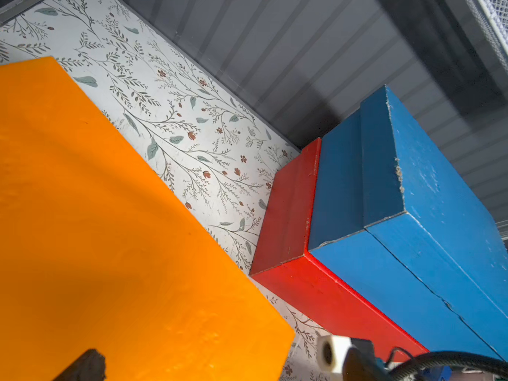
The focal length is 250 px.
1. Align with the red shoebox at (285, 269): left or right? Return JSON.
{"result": "right"}
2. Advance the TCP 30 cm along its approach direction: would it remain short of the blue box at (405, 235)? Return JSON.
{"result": false}
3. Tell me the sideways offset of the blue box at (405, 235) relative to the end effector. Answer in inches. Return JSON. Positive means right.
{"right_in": 7.3}
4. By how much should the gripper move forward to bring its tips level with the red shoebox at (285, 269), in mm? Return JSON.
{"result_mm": 221}
